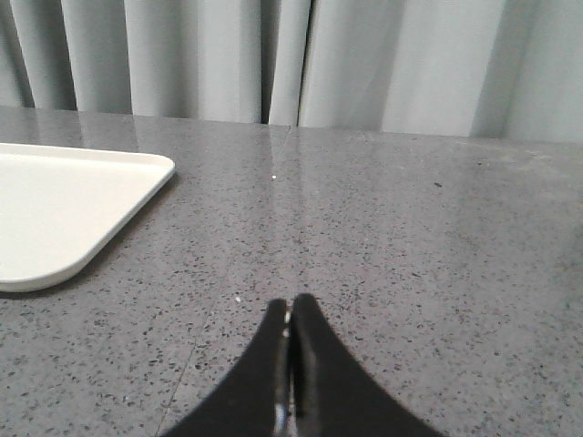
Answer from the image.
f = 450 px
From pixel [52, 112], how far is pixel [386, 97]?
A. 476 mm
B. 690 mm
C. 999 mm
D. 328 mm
A. 476 mm
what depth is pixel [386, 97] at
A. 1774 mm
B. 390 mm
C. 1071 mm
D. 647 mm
D. 647 mm
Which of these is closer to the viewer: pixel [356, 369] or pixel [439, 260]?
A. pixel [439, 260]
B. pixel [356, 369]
B. pixel [356, 369]
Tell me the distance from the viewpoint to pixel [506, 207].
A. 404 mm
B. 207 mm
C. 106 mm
A. 404 mm
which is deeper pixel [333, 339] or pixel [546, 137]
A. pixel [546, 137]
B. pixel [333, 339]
A. pixel [546, 137]
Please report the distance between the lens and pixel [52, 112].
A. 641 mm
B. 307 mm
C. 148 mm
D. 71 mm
A. 641 mm
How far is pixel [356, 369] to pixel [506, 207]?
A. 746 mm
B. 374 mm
B. 374 mm
